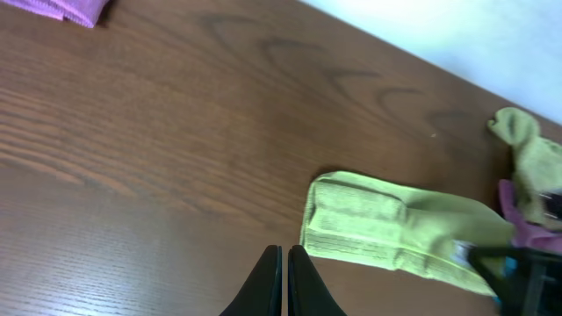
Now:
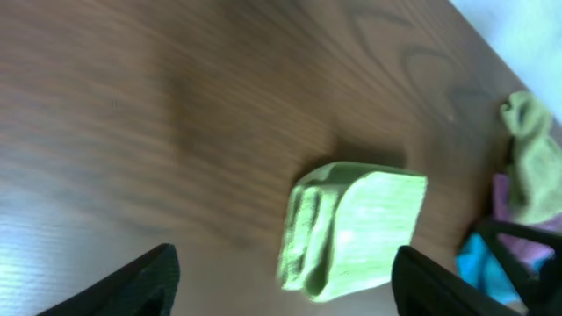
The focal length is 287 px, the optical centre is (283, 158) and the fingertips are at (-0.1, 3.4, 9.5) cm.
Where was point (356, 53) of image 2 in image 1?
[339, 100]
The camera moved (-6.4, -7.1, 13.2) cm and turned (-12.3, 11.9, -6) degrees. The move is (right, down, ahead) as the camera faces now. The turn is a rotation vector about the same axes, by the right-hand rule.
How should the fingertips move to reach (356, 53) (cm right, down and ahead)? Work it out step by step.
Match in image 1: (339, 100)
Lens distortion: small
Without the rotation = (339, 100) rotated by (12.3, -11.9, 6) degrees = (290, 37)
Disparity in x = 290 - 356 = -66 px
Pixels from centre = 290 - 283 = 7 px
Depth = (focal length * move right - pixels from centre * move ahead) / disparity = (287 * (-6.4) - 7 * 13.2) / (-66) = (-1836.8 - 92.4) / (-66) = -1929.2 / (-66) = 29.2 cm
Right of the camera = (x - centre x) * depth / focal length = (356 - 283) * 29.2 / 287 = 7.4 cm
Down from the camera = (y - centre y) * depth / focal length = (53 - 158) * 29.2 / 287 = -10.7 cm
Offset = (right, down, depth) - fingertips = (7.4, -10.7, 29.2) - (-0.1, 3.4, 9.5) = (7.5, -14.1, 19.7) cm
Would the fingertips close on that exact spot? no
